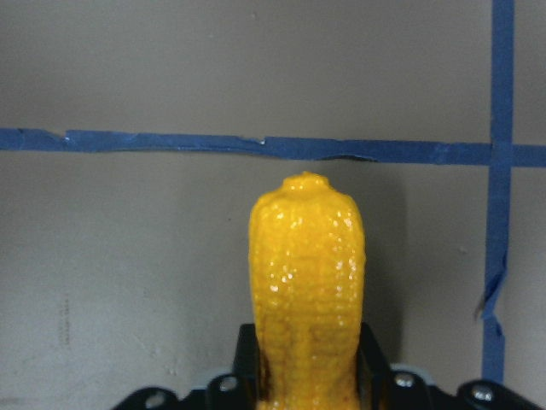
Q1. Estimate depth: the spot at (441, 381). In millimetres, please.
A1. 174 millimeters

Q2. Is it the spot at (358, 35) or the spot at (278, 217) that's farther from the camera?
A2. The spot at (358, 35)

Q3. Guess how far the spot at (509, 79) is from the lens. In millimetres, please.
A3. 174 millimeters

